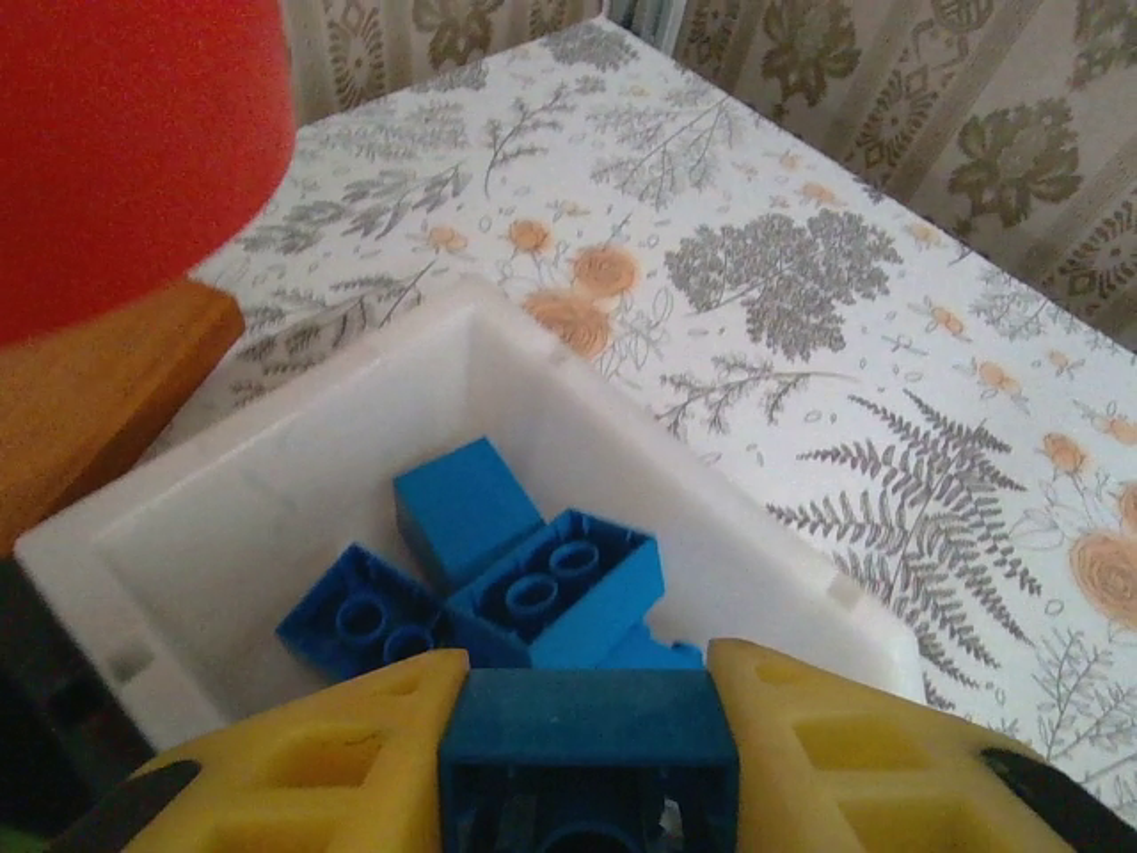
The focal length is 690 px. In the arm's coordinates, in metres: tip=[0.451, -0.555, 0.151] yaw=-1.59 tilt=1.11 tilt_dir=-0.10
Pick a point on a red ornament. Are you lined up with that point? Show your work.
Red ornament: pixel (125, 144)
Going straight down, the gripper lands at: (587, 680)
Offset right in the picture: about -0.050 m
Offset up in the picture: about 0.026 m
Picture right, in the arm's axes = (cos(yaw), sin(yaw)) = (cos(-1.59), sin(-1.59)) = (-0.019, -1.000)
Picture up, in the arm's axes = (-sin(yaw), cos(yaw)) = (1.000, -0.019)
Move = offset right * picture right + offset up * picture up = -0.050 * (-0.019, -1.000) + 0.026 * (1.000, -0.019) = (0.027, 0.050) m
New position = tip + move = (0.451, -0.555) + (0.027, 0.050) = (0.478, -0.505) m
Length of the move = sqrt(0.027^2 + 0.050^2) = 0.057 m
Lined up (within 0.02 m)? 0.057 >= 0.02, so no
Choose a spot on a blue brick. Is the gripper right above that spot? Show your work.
Blue brick: pixel (596, 756)
Going straight down, the gripper lands at: (587, 680)
Offset right in the picture: about -0.002 m
Offset up in the picture: about -0.013 m
Picture right, in the arm's axes = (cos(yaw), sin(yaw)) = (cos(-1.59), sin(-1.59)) = (-0.019, -1.000)
Picture up, in the arm's axes = (-sin(yaw), cos(yaw)) = (1.000, -0.019)
Move = offset right * picture right + offset up * picture up = -0.002 * (-0.019, -1.000) + (-0.013) * (1.000, -0.019) = (-0.013, 0.002) m
New position = tip + move = (0.451, -0.555) + (-0.013, 0.002) = (0.438, -0.553) m
Length of the move = sqrt((-0.013)^2 + 0.002^2) = 0.013 m
Lined up (within 0.02 m)? 0.013 < 0.02, so yes
